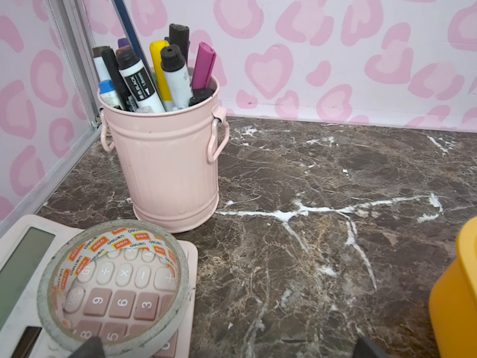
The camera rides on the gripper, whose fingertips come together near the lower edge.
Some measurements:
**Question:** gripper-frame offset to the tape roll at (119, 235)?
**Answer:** 8.3 centimeters to the left, 2.2 centimeters down and 10.4 centimeters forward

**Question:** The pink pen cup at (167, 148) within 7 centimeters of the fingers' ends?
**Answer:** no

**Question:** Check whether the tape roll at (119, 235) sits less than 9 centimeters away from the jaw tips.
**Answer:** no

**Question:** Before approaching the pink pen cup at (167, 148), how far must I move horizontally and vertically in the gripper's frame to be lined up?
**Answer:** 4.4 centimeters to the left and 3.5 centimeters up

